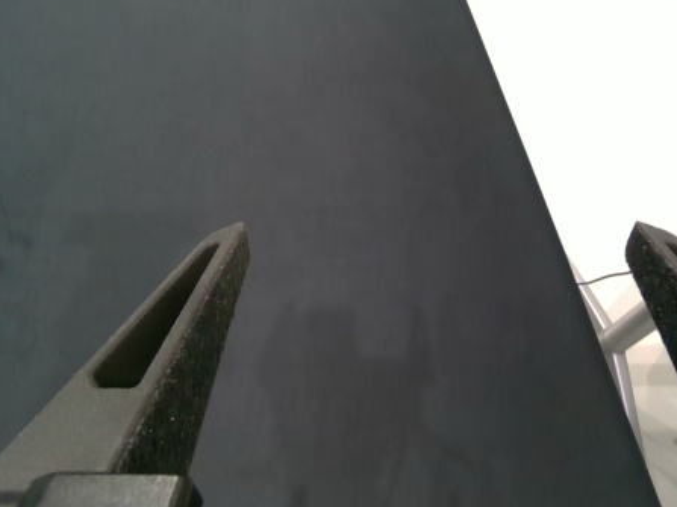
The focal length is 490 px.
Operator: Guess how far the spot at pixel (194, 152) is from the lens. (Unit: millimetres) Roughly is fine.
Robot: 500 millimeters
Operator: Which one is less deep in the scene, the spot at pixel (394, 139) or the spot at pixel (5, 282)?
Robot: the spot at pixel (5, 282)
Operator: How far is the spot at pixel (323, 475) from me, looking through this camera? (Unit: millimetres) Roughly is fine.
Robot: 343 millimeters
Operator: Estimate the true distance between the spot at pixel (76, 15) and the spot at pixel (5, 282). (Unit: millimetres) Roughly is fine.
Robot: 354 millimeters
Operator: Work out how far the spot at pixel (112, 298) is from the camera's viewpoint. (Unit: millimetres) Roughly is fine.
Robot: 411 millimeters
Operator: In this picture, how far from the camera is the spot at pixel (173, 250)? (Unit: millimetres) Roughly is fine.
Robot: 438 millimeters
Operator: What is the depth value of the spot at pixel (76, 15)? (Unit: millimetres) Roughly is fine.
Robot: 604 millimeters
